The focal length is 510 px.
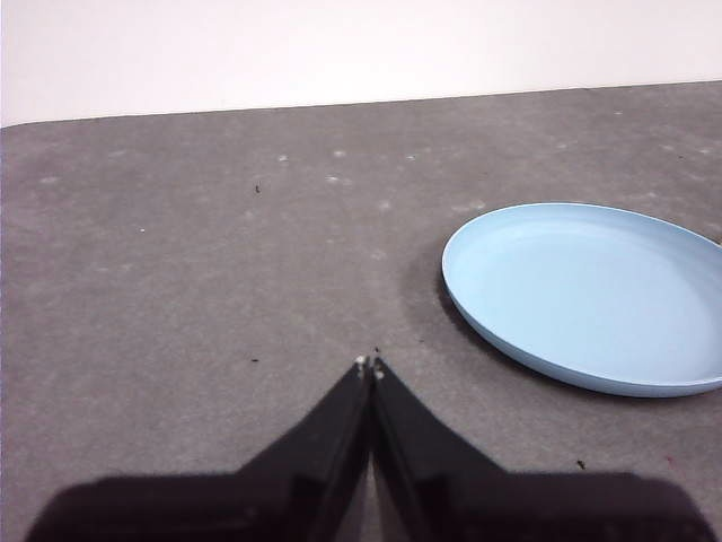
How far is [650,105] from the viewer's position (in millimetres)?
737

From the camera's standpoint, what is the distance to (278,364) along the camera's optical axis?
0.302 m

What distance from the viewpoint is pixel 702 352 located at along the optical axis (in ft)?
0.991

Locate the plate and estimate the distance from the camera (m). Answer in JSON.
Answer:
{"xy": [587, 294], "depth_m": 0.352}

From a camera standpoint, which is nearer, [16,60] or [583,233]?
[583,233]

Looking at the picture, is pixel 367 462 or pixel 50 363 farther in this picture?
pixel 50 363

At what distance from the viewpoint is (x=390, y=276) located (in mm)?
380

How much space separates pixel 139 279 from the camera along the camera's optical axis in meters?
0.376

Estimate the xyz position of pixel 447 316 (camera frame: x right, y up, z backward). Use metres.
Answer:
(0.051, -0.030, -0.339)

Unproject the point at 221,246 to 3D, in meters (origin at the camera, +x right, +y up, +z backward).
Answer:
(-0.120, 0.021, -0.415)

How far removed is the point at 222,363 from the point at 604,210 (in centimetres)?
31.0

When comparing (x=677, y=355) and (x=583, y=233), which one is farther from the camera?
(x=583, y=233)

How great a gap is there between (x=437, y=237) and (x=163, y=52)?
487 mm

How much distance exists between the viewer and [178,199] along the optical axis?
489 millimetres

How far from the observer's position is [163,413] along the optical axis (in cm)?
27.1

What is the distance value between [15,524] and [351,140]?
50.6 cm

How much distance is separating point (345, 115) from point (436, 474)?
26.79 inches

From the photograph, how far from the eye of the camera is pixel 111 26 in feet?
2.134
